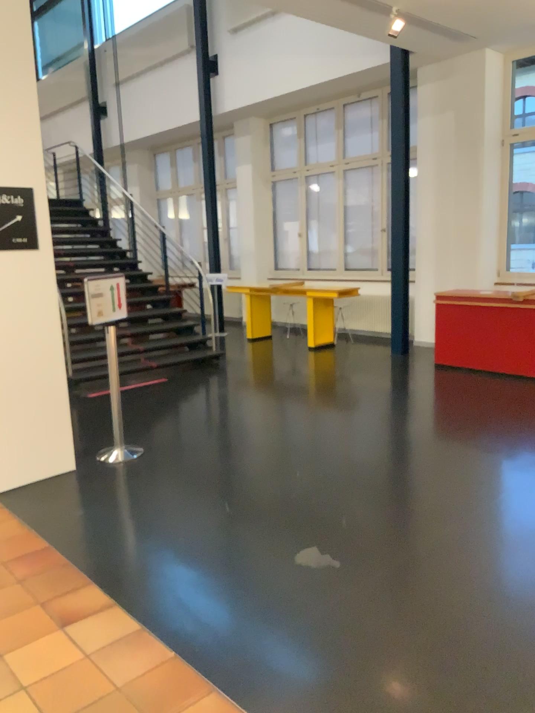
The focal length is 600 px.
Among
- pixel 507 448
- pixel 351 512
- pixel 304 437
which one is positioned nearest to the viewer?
pixel 351 512

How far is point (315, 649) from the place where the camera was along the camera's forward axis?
2.29 meters

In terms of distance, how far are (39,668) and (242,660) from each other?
77 centimetres

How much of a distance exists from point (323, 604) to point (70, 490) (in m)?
2.03

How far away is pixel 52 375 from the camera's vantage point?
162 inches

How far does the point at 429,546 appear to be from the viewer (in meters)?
3.02

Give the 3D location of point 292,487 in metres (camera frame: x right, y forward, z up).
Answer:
(0.17, 3.81, -0.88)

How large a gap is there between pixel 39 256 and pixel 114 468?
153 centimetres

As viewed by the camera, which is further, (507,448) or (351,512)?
(507,448)

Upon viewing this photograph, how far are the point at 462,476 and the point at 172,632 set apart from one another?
7.25 feet

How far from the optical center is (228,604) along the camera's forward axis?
8.52 ft

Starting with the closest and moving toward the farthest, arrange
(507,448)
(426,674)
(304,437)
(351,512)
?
(426,674)
(351,512)
(507,448)
(304,437)

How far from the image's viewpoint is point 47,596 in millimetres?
2715

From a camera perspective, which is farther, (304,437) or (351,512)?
(304,437)

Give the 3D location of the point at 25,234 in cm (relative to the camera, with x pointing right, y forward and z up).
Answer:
(-158, 391, 75)

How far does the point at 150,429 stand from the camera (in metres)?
4.97

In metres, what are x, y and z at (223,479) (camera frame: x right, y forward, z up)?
(-0.29, 3.98, -0.87)

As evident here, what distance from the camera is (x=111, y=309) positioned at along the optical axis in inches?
175

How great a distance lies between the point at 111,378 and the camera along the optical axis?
4.29 m

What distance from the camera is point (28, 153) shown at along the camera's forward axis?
3848mm

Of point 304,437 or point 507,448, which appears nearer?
point 507,448

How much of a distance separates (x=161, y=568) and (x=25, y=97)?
9.95ft

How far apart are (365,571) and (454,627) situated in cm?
52
